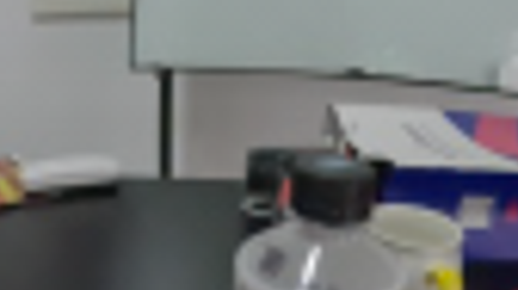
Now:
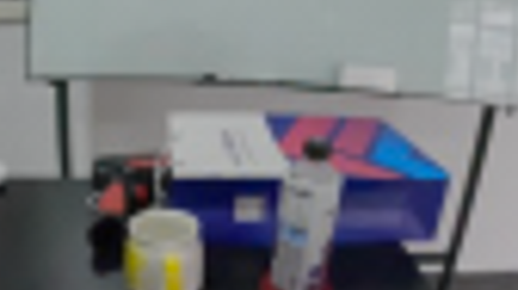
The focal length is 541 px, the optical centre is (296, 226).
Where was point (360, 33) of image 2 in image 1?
[511, 31]
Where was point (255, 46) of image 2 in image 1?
[402, 39]
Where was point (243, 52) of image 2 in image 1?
[389, 45]
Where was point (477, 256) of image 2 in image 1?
out of view
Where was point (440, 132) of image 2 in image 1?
out of view
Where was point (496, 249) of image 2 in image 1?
out of view
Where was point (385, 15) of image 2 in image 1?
out of view
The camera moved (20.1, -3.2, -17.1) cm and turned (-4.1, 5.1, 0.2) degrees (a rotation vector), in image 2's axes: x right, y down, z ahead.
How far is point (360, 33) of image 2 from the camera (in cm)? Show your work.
In image 1: (511, 31)
Lens distortion: too large to triangulate
Depth ≈ 115.6 cm
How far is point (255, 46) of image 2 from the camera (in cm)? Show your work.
In image 1: (402, 39)
Lens distortion: too large to triangulate
Depth ≈ 112.2 cm
